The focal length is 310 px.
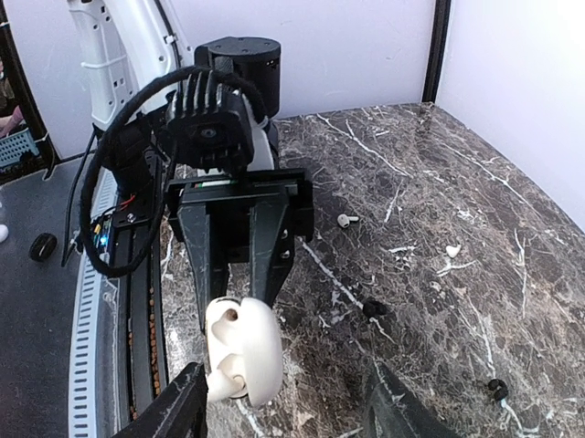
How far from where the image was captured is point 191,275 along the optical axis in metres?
0.383

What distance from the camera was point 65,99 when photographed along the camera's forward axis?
1.763 ft

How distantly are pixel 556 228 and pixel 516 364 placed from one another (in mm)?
296

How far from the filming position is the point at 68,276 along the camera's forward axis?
1.229 ft

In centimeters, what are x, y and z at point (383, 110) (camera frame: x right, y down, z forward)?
(24.4, -26.7, 71.1)

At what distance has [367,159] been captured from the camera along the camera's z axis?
1.824ft

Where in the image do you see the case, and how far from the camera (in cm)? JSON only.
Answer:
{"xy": [245, 350], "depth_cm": 12.7}

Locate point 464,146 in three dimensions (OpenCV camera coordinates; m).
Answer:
(0.394, -0.159, 0.592)

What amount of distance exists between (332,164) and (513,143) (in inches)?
17.33

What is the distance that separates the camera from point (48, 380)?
26.4cm

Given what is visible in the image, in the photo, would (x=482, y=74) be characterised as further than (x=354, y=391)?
Yes

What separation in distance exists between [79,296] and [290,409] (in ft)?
1.005

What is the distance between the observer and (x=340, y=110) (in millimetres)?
772

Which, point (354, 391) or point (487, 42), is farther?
point (487, 42)

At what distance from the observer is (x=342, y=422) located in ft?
0.824

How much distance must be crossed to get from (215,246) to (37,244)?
403 mm

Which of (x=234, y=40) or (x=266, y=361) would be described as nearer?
(x=266, y=361)

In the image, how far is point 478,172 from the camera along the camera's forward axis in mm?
521
